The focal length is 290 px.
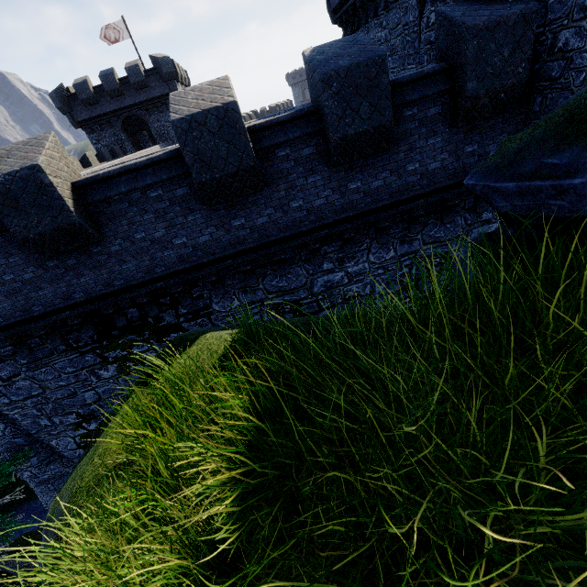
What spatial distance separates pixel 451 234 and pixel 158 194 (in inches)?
325

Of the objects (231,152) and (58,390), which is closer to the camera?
(231,152)

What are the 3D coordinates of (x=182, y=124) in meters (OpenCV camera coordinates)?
(-2.14, -3.25, 5.63)

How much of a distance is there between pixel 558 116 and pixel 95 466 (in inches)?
296

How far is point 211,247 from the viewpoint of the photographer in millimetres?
7500

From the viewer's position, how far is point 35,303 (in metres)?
7.54

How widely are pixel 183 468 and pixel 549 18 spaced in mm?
10058

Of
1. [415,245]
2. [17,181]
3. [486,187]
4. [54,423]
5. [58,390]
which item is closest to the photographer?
[486,187]

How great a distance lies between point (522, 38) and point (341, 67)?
3669 millimetres

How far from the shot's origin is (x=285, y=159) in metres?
6.71

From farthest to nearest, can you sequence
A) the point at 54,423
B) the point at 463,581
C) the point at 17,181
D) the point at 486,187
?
the point at 54,423
the point at 17,181
the point at 486,187
the point at 463,581

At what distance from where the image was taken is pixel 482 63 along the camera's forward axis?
5.89m

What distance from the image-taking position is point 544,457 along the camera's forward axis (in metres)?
1.10

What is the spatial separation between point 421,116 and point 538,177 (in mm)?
3978

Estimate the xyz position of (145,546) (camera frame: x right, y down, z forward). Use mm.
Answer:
(-918, 1565, 1818)

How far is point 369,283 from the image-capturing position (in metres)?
9.45

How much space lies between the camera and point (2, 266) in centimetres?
695

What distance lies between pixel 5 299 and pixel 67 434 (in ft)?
20.3

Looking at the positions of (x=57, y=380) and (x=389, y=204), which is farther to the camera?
(x=57, y=380)

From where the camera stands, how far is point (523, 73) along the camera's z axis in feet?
20.0

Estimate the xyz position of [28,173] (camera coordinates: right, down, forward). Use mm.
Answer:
(-5103, -2308, 5660)

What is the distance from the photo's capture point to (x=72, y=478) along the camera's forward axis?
4.04 metres

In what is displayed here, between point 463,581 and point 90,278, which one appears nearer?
point 463,581
